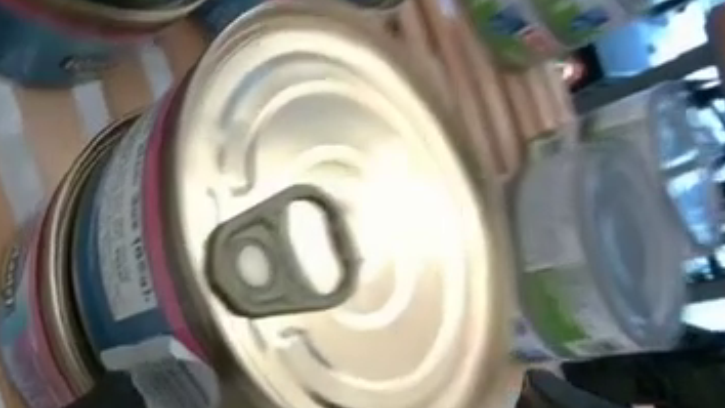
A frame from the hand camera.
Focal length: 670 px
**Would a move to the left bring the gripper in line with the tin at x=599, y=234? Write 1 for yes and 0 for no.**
0

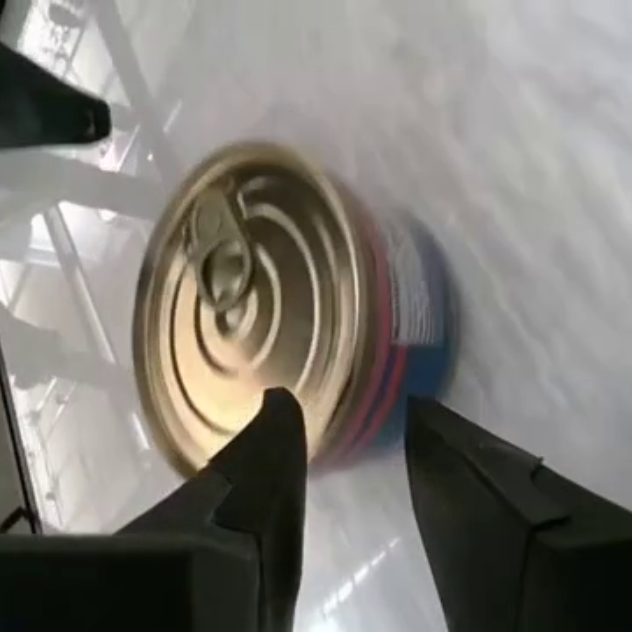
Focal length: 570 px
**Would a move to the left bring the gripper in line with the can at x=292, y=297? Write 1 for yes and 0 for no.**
1

